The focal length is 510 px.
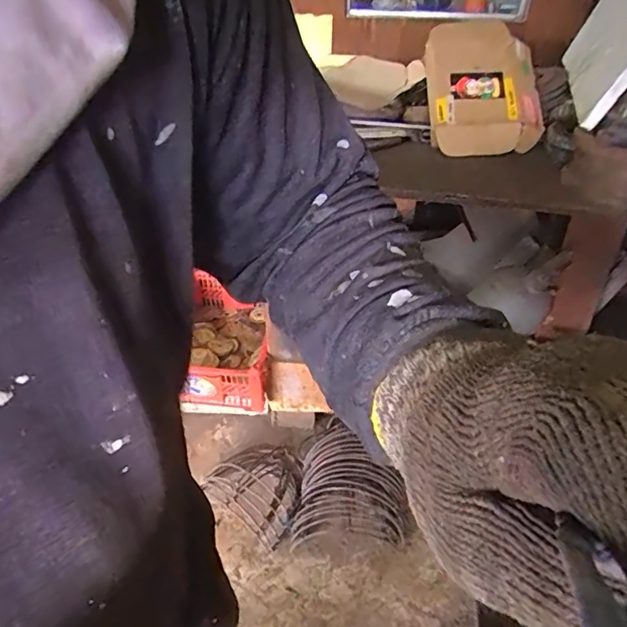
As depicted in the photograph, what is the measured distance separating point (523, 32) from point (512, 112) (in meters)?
0.709

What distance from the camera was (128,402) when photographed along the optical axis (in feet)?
0.692

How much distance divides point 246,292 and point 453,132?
1036 mm

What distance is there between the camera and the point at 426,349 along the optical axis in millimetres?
209

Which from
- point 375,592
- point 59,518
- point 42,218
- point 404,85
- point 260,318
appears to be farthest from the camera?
point 260,318

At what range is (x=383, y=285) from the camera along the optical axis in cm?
25.5

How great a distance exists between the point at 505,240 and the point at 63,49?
54.49 inches

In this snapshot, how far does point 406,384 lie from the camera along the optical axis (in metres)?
0.205

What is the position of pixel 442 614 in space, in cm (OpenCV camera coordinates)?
(28.2, 65.9, 111.2)

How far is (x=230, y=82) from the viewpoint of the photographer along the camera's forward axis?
23.0 cm

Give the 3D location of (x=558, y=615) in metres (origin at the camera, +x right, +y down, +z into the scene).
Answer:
(0.058, 0.071, 0.120)

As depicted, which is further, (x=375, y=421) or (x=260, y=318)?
(x=260, y=318)

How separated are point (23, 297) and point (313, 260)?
6.24 inches

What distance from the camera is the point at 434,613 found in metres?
1.114

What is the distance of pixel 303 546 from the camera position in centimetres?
120.9

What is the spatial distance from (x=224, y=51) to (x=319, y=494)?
1134 mm

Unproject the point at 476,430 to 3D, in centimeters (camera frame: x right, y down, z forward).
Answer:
(4.5, 3.2, 13.9)

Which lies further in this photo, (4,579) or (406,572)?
(406,572)

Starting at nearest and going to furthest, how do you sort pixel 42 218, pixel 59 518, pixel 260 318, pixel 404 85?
pixel 42 218 < pixel 59 518 < pixel 404 85 < pixel 260 318

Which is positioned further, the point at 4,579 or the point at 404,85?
the point at 404,85

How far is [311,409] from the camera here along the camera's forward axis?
1.405m

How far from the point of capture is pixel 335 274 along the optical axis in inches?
11.00

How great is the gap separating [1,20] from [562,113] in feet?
4.026
